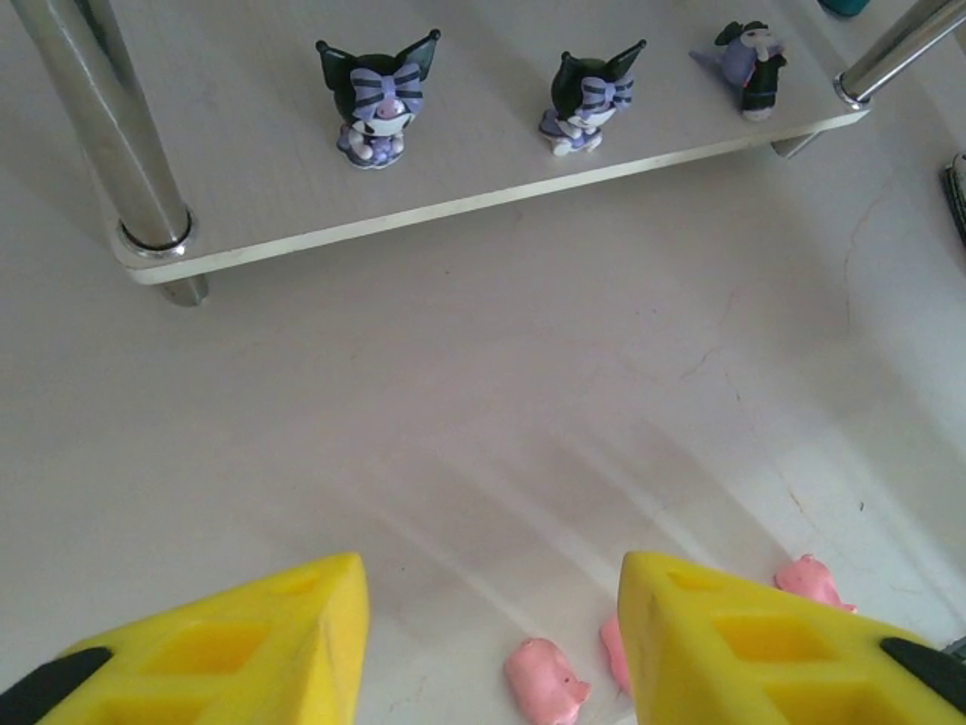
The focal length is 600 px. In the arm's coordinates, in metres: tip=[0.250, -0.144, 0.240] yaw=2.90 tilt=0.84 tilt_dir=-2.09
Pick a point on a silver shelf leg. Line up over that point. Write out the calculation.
Silver shelf leg: at (76, 33)
Spot straight below the gripper: (360, 581)
Gap right in the picture: about -0.099 m
Gap up in the picture: about 0.134 m
Picture right, in the arm's axes = (cos(yaw), sin(yaw)) = (cos(2.90), sin(2.90)) = (-0.971, 0.239)
Picture up, in the arm's axes = (-sin(yaw), cos(yaw)) = (-0.239, -0.971)
Move = gap right * picture right + gap up * picture up = -0.099 * (-0.971, 0.239) + 0.134 * (-0.239, -0.971) = (0.064, -0.154) m
Goal = tip + move = (0.250, -0.144) + (0.064, -0.154) = (0.314, -0.298) m
Distance to move = sqrt(0.064^2 + (-0.154)^2) = 0.167 m
Lined up before moving (within 0.02 m)? 0.167 >= 0.02, so no
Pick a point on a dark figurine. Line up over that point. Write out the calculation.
Dark figurine: at (378, 89)
Spot straight below the gripper: (360, 581)
Gap right in the picture: about -0.016 m (measured parallel to the ground, though from here the point appears right of the landing spot)
Gap up in the picture: about 0.192 m
Picture right, in the arm's axes = (cos(yaw), sin(yaw)) = (cos(2.90), sin(2.90)) = (-0.971, 0.239)
Picture up, in the arm's axes = (-sin(yaw), cos(yaw)) = (-0.239, -0.971)
Move = gap right * picture right + gap up * picture up = -0.016 * (-0.971, 0.239) + 0.192 * (-0.239, -0.971) = (-0.030, -0.190) m
Goal = tip + move = (0.250, -0.144) + (-0.030, -0.190) = (0.220, -0.334) m
Distance to move = sqrt((-0.030)^2 + (-0.190)^2) = 0.192 m
Lined up before moving (within 0.02 m)? 0.192 >= 0.02, so no
